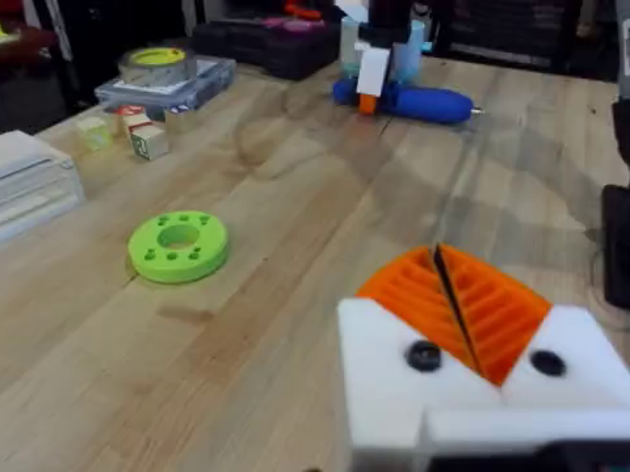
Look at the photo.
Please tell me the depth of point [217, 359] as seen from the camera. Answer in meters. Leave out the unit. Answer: 0.352
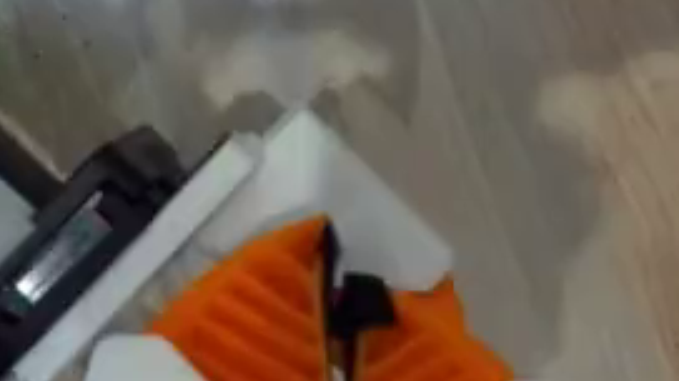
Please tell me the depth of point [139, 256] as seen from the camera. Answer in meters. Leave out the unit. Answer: 0.200
